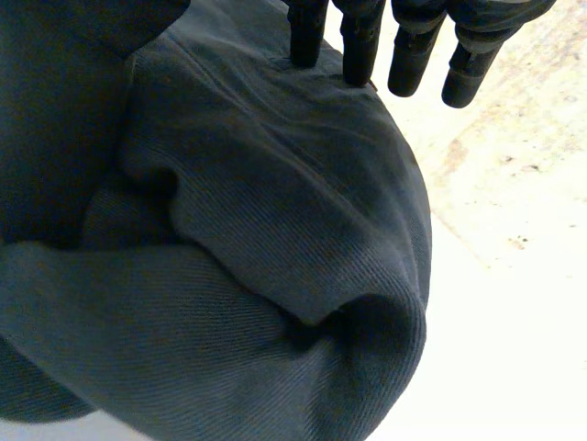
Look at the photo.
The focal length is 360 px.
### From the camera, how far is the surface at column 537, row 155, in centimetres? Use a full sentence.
The depth at the surface at column 537, row 155 is 57.5 cm.

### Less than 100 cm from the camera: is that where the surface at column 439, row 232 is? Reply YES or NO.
YES.

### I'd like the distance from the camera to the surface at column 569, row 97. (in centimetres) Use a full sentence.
Measured from the camera, the surface at column 569, row 97 is 55.2 cm away.

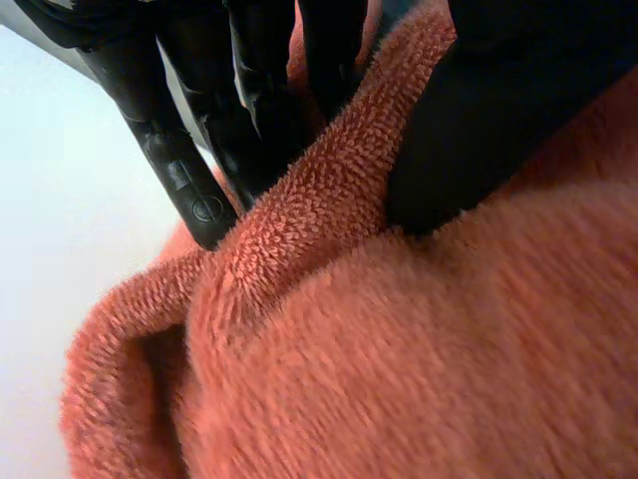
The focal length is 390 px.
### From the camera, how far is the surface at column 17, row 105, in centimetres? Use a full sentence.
The depth at the surface at column 17, row 105 is 40.8 cm.

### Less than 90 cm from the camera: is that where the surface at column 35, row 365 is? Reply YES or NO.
YES.

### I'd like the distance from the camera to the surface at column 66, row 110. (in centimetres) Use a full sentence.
Measured from the camera, the surface at column 66, row 110 is 42.5 cm away.

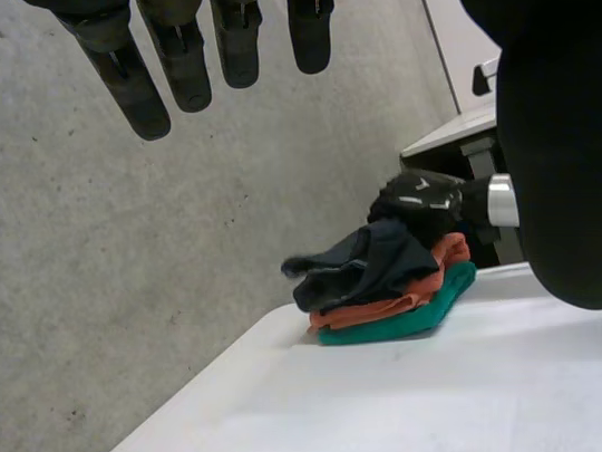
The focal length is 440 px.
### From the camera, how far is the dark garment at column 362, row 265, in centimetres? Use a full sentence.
The depth at the dark garment at column 362, row 265 is 55.1 cm.

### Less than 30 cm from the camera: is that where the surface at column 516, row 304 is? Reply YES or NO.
NO.

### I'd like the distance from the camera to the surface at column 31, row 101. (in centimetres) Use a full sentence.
Measured from the camera, the surface at column 31, row 101 is 65.7 cm away.

